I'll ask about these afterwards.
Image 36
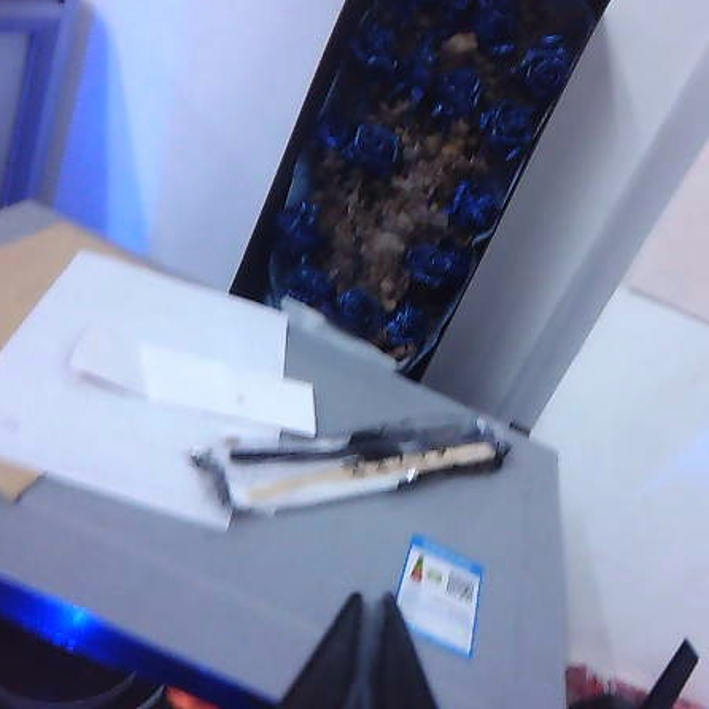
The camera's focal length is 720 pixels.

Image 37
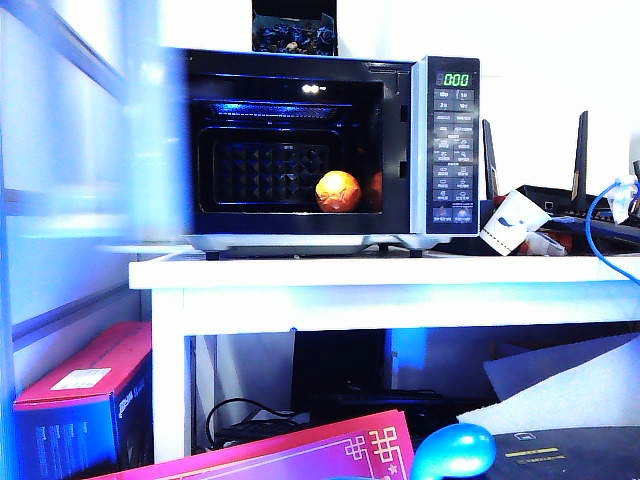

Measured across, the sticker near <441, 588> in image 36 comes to 4.5 centimetres.
